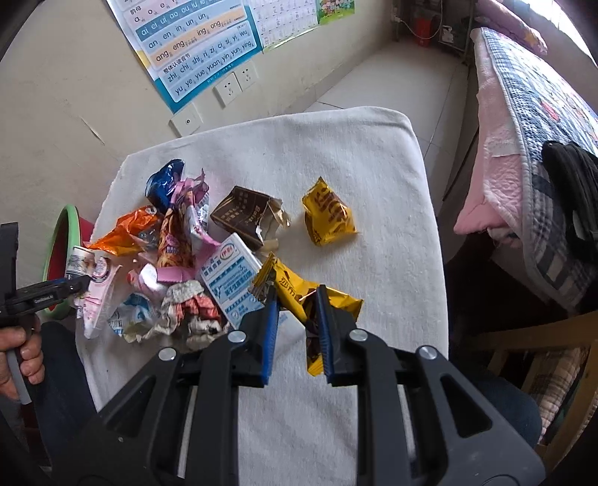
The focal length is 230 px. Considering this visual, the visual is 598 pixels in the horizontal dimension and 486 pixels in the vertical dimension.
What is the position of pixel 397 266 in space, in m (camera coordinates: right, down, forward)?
(0.097, 0.032, 0.209)

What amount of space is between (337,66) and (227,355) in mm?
1360

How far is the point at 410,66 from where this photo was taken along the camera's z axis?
1.10 meters

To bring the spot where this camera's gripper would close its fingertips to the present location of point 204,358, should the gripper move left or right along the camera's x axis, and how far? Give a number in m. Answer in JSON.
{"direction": "left", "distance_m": 0.031}

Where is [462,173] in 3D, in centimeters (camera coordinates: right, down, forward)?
(45.4, -16.8, 49.5)

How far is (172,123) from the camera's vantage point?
0.53 m

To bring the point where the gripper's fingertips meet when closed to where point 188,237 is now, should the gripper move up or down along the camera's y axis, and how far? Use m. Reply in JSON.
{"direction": "up", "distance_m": 0.034}

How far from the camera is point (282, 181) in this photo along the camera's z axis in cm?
27.1

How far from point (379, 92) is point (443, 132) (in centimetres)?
40.1

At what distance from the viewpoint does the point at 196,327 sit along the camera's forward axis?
6.61 inches

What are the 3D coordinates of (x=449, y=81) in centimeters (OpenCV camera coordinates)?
(98.9, -99.2, 99.7)

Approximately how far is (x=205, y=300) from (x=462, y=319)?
0.38 meters

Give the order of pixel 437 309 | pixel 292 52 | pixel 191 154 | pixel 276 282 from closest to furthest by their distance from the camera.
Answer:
pixel 276 282, pixel 437 309, pixel 191 154, pixel 292 52

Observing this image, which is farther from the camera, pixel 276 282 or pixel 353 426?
pixel 353 426

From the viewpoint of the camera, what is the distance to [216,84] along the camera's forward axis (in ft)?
1.86

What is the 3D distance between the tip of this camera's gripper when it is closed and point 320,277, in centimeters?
9.1

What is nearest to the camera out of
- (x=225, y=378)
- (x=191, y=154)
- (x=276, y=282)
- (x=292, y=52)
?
(x=225, y=378)

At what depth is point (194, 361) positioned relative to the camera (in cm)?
6.7

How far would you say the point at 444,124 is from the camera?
84.5 cm

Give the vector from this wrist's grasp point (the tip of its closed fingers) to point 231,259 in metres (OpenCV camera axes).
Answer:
(-0.059, -0.015, 0.069)

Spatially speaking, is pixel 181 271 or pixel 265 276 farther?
pixel 181 271

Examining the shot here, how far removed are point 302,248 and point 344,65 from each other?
1301mm

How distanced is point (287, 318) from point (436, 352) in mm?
160

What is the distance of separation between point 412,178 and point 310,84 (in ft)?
3.10

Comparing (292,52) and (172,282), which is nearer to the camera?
(172,282)

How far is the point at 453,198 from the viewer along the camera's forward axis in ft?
1.68

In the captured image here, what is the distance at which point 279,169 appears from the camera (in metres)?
0.28
